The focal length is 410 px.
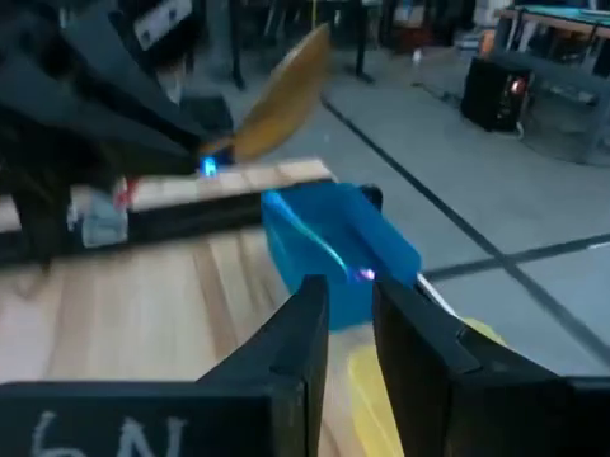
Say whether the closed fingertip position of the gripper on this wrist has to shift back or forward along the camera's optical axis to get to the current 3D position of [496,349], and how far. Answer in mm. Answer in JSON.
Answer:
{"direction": "back", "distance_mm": 42}

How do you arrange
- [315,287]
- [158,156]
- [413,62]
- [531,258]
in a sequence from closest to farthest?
1. [315,287]
2. [158,156]
3. [531,258]
4. [413,62]

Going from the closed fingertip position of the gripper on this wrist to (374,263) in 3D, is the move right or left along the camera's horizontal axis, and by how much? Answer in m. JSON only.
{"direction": "right", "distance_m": 0.069}

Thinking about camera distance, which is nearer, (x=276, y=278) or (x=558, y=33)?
(x=276, y=278)

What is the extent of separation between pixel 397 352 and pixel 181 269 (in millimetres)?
441

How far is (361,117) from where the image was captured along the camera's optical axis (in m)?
3.510

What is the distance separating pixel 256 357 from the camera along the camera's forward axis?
63 millimetres

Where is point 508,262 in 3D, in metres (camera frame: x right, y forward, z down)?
(0.934, 1.850, 0.154)

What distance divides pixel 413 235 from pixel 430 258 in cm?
18.3

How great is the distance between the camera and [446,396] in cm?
6.4

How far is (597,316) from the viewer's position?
1.560m

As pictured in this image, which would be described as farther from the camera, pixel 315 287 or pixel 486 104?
pixel 486 104

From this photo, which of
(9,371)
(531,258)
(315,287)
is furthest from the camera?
(531,258)

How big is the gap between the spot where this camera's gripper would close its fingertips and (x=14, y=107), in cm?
14.0

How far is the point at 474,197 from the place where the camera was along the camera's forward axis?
7.697 ft

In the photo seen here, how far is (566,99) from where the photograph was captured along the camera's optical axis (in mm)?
3249

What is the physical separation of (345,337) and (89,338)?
0.248 meters

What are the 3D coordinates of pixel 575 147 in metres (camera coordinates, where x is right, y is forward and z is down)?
(1.969, 2.910, -0.588)

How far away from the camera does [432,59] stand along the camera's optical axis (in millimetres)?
5043

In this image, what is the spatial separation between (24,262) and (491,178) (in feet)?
8.435

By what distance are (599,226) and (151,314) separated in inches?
93.52

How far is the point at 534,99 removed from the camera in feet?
11.016

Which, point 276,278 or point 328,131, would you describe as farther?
point 328,131

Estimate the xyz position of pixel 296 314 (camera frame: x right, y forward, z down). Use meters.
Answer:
(-0.002, 0.080, 0.016)

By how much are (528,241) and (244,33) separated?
12.397 ft

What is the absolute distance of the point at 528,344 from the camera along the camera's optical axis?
1.449m

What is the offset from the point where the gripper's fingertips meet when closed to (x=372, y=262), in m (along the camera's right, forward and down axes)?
(0.068, 0.389, 0.023)
